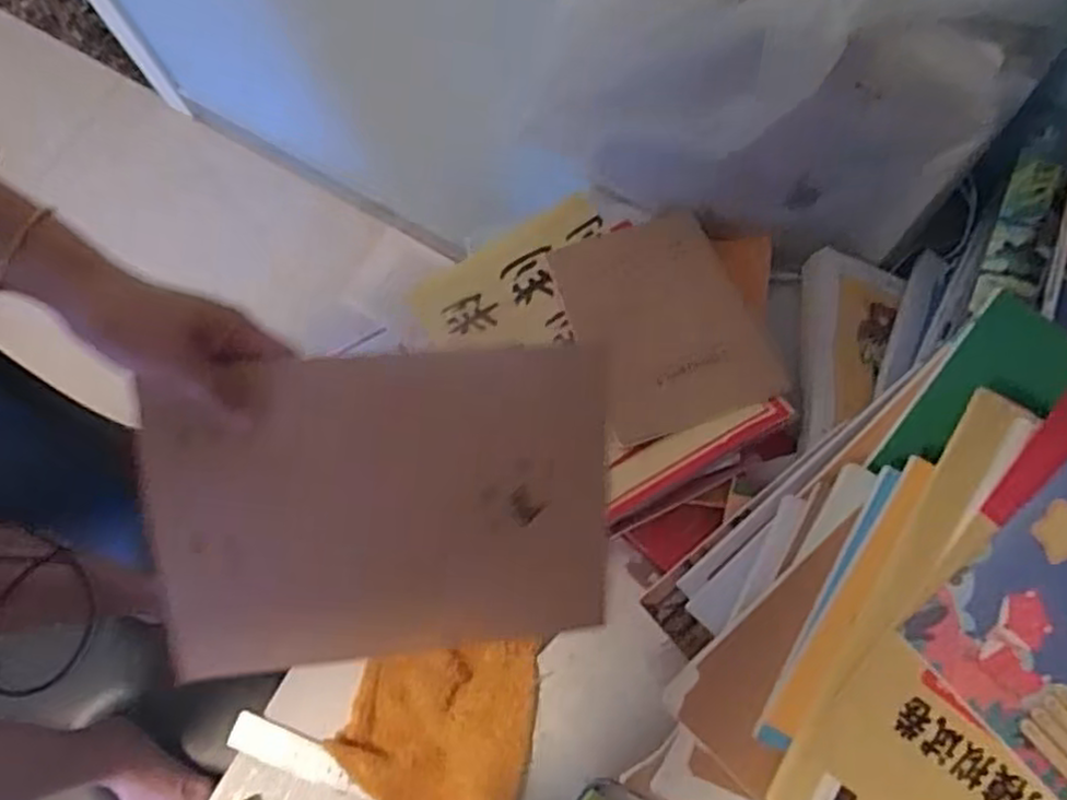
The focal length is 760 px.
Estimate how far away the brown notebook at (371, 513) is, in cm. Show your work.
Edges: (148, 531), (606, 474)
Real size ~ 26.2 cm
Apparent size = sqrt((606 - 148)**2 + (531 - 474)**2) = 462 px
Depth = focal length * real size / apparent size = 760 * 26.2 / 462 = 43.1 cm
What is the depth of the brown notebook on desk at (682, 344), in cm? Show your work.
Edges: (634, 225), (705, 422)
Real size ~ 17.8 cm
Apparent size = sqrt((705 - 634)**2 + (422 - 225)**2) = 209 px
Depth = focal length * real size / apparent size = 760 * 17.8 / 209 = 64.7 cm
